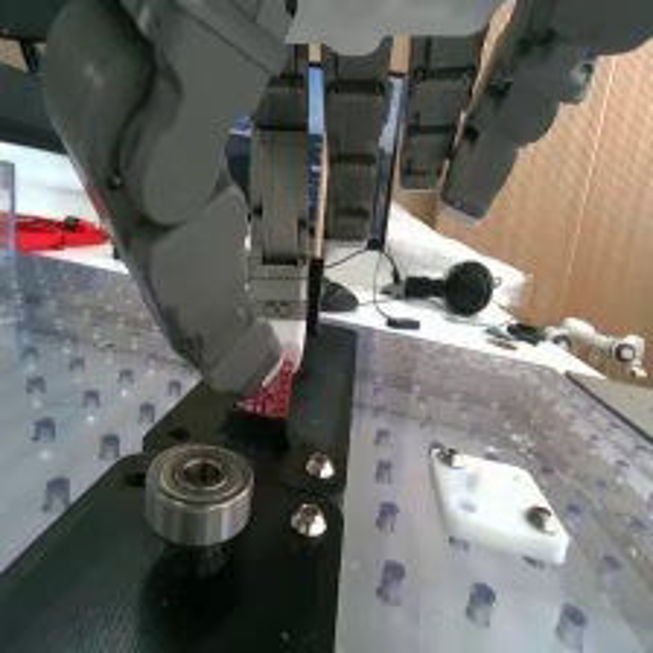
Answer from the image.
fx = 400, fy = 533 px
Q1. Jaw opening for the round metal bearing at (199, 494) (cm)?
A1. 2.2 centimeters

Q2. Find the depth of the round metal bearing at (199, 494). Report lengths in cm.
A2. 8.5 centimeters

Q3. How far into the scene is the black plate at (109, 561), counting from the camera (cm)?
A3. 8.8 centimeters

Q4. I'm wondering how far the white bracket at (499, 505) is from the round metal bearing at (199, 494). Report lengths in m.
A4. 0.100 meters

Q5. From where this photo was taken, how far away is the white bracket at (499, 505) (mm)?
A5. 134 millimeters

